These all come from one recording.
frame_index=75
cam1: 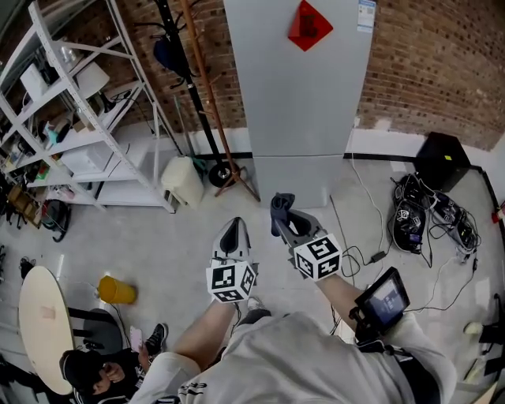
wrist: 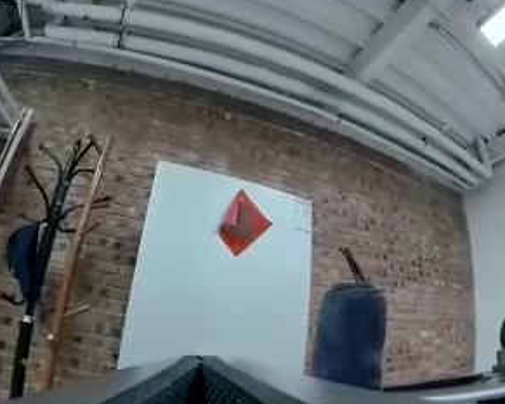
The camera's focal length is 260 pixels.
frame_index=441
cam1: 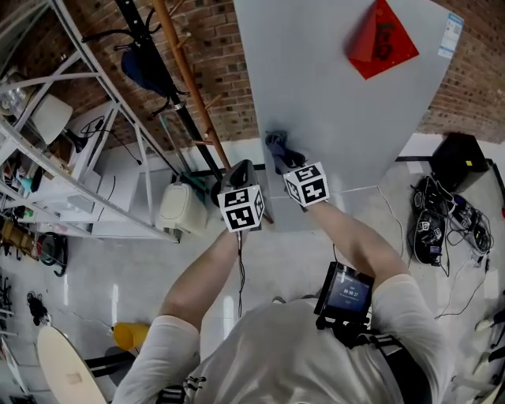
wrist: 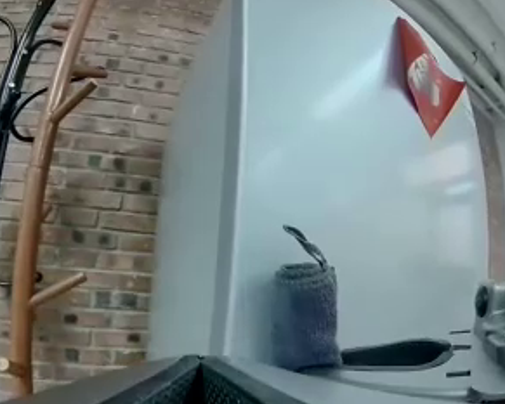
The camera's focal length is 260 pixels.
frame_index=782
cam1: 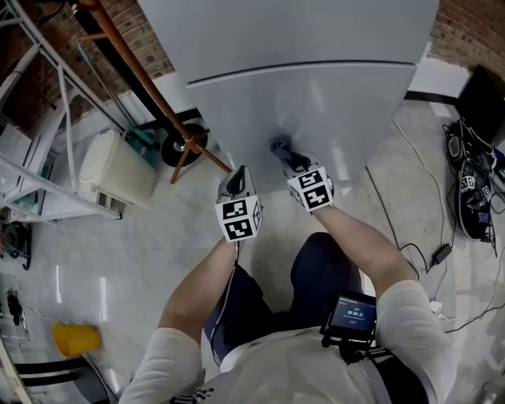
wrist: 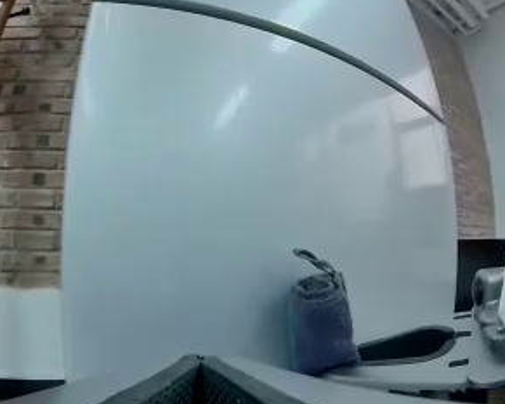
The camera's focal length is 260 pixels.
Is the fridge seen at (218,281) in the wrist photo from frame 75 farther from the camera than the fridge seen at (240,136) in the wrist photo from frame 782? Yes
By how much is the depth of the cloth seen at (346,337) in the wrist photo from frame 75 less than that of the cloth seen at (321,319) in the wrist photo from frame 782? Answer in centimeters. 2.5 centimetres
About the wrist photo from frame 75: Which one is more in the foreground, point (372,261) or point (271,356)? Point (271,356)
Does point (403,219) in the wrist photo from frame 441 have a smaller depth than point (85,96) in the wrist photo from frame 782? No
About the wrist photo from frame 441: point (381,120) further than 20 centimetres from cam Yes
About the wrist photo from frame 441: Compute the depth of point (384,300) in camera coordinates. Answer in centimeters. Roughly 24.1 centimetres
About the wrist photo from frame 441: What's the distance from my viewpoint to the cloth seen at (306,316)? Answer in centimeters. Roughly 15.1 centimetres
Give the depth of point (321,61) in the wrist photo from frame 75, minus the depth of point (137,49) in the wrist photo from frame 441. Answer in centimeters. 113.5 centimetres
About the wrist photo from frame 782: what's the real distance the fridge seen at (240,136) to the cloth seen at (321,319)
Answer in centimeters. Roughly 13.9 centimetres
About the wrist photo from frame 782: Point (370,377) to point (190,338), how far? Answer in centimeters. Roughly 11.5 centimetres
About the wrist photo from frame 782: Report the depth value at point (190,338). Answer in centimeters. Roughly 15.6 centimetres
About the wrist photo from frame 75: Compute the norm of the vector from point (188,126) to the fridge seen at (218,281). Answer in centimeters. Roughly 116.0 centimetres
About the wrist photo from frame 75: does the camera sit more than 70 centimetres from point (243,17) Yes
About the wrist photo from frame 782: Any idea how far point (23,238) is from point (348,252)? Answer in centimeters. Roughly 78.4 centimetres
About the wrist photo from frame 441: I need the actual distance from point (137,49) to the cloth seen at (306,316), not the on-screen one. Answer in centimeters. Roughly 98.7 centimetres
